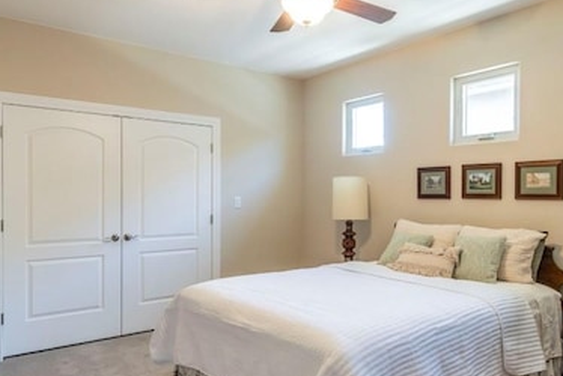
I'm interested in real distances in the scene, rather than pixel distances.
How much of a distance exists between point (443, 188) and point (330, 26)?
1.59m

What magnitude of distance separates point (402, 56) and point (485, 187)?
4.66ft

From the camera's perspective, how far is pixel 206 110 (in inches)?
178

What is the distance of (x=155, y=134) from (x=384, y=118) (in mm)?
2118

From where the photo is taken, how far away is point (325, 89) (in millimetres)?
4939

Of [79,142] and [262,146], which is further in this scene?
[262,146]

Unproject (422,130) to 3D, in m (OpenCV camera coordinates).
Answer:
(1.22, -0.50, 3.92)

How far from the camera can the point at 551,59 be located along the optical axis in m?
3.06

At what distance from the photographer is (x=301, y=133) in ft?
17.1

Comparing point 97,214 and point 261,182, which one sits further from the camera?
point 261,182

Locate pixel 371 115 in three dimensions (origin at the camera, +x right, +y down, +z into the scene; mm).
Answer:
(897, -727, 4539)

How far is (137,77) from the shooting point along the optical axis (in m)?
4.11

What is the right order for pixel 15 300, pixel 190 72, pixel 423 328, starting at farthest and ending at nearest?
pixel 190 72 → pixel 15 300 → pixel 423 328

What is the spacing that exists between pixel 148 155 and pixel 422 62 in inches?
101

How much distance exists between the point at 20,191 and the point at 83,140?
0.62m

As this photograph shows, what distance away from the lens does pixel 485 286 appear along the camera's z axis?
8.76 feet

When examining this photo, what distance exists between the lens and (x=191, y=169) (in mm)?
4435

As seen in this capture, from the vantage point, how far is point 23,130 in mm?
3589

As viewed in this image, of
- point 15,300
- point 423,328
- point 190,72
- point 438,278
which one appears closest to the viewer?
point 423,328

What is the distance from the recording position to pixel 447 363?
77.0 inches

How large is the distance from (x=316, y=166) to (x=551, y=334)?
293 cm

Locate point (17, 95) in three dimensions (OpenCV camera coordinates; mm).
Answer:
(-2025, -711, 3554)

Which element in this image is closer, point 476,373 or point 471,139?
point 476,373
